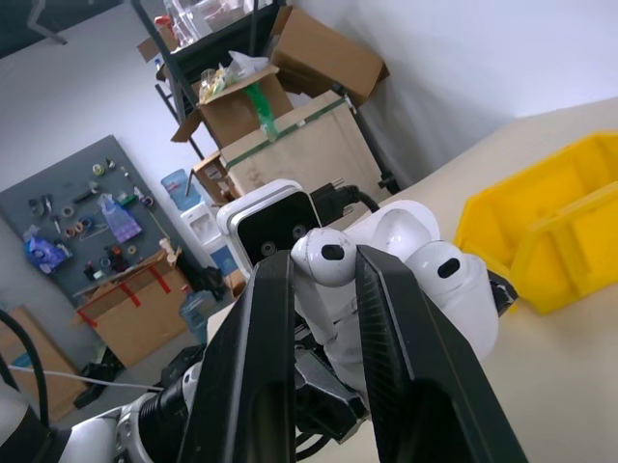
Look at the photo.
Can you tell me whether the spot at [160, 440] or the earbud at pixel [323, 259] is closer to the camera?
Pretty sure it's the earbud at pixel [323, 259].

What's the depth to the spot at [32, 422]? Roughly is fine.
That's 27 centimeters.

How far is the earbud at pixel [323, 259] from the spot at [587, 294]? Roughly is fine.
I get 30 centimeters.

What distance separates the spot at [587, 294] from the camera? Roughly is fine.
About 30 centimeters from the camera.

